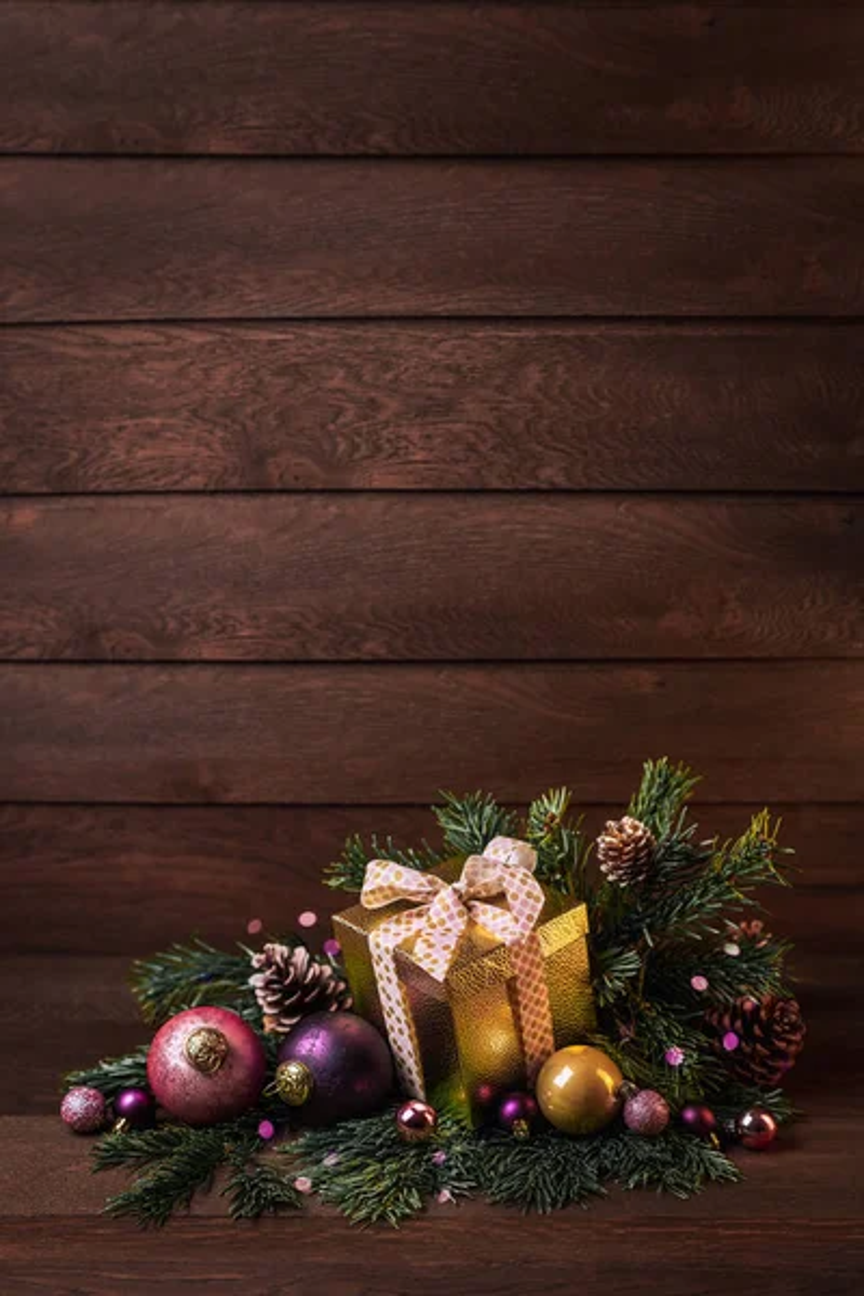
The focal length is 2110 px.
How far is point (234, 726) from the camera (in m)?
1.583
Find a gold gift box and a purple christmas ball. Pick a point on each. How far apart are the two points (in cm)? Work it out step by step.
Gold gift box: at (474, 999), depth ≈ 124.0 cm
Purple christmas ball: at (340, 1065), depth ≈ 126.1 cm
Offset in the image plane ≈ 9.1 cm
Depth offset = 126.1 - 124.0 = 2.1 cm
Total distance = √(offset in the image plane² + depth offset²) = √(9.1² + 2.1²) = 9.3 cm
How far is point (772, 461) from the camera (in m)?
1.541
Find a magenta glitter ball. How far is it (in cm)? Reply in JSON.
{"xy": [206, 1065], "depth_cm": 125.8}
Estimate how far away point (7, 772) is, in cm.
159.2
